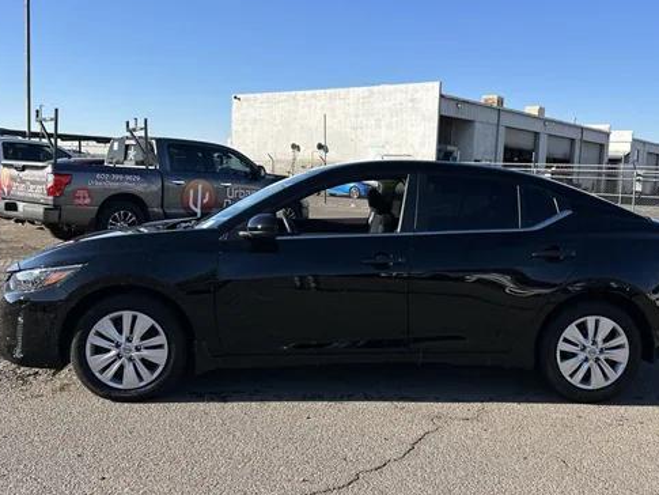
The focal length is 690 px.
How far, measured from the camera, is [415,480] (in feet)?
11.4

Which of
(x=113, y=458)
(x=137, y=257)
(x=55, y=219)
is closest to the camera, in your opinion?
(x=113, y=458)

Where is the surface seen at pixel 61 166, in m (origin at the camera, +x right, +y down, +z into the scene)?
(-4.09, -1.24, 10.61)

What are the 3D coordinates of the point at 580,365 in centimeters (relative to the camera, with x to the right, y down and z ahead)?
(168, 78, 454)

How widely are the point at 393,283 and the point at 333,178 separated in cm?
84

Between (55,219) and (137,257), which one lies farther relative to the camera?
(55,219)

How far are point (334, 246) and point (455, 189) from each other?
0.94 meters

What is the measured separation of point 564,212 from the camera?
15.2 ft

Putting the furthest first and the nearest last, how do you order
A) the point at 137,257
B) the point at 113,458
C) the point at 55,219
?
the point at 55,219 > the point at 137,257 > the point at 113,458

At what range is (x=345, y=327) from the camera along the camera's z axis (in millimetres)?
4412

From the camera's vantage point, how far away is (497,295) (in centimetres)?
447

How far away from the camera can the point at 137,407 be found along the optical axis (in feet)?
14.4

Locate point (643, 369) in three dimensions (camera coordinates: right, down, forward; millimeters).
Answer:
(2497, 967, 5400)

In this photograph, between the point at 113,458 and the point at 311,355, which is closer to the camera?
the point at 113,458

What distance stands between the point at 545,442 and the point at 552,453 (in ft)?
0.48

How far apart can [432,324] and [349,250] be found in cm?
72

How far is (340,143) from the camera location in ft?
146

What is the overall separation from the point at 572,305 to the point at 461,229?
0.90m

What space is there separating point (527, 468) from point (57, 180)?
8829 mm

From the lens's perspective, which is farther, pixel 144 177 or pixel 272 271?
pixel 144 177

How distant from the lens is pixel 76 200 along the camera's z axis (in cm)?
1058

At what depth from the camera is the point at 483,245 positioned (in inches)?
177

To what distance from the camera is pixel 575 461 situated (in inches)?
146
